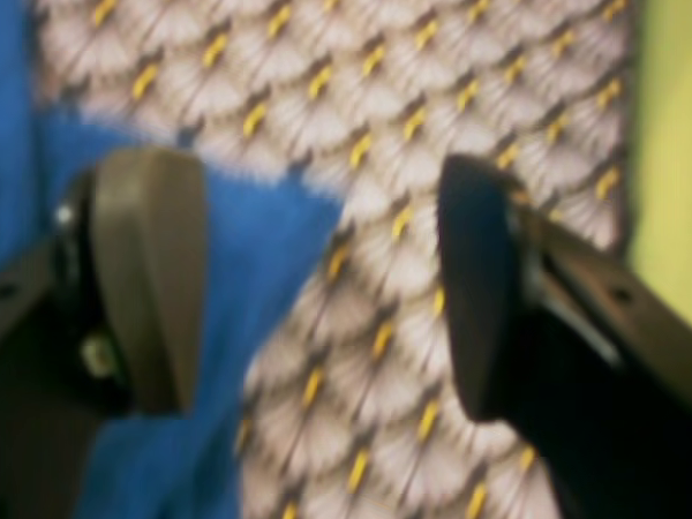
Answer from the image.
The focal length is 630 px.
* **which farther the spot at pixel (238, 194) vs the spot at pixel (64, 410):** the spot at pixel (238, 194)
* **depth to the spot at pixel (126, 212):** 82 millimetres
* **the spot at pixel (653, 188) depth value:** 251 millimetres
* **range to the spot at pixel (270, 295):** 205 millimetres
* **the spot at pixel (403, 363) depth value:** 210 millimetres
* **depth at the spot at pixel (14, 380):** 73 millimetres
